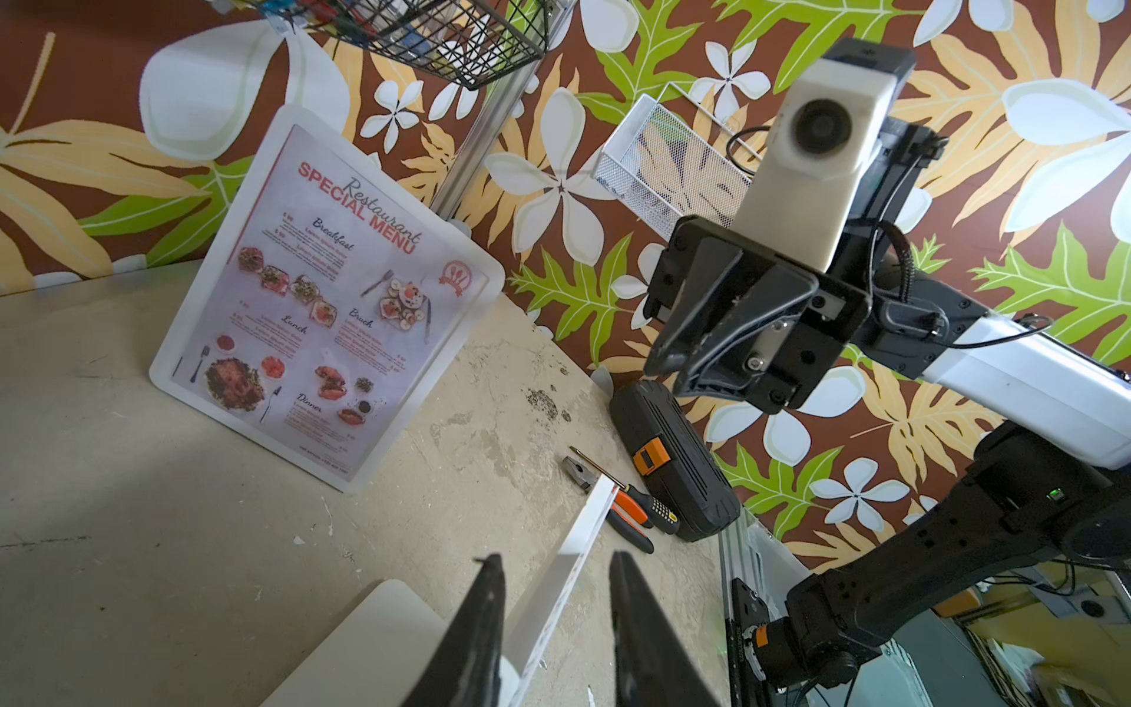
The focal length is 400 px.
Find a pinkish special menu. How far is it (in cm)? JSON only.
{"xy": [339, 298], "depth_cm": 28.0}
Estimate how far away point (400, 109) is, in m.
0.494
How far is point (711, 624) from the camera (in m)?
0.527
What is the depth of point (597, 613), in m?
0.419
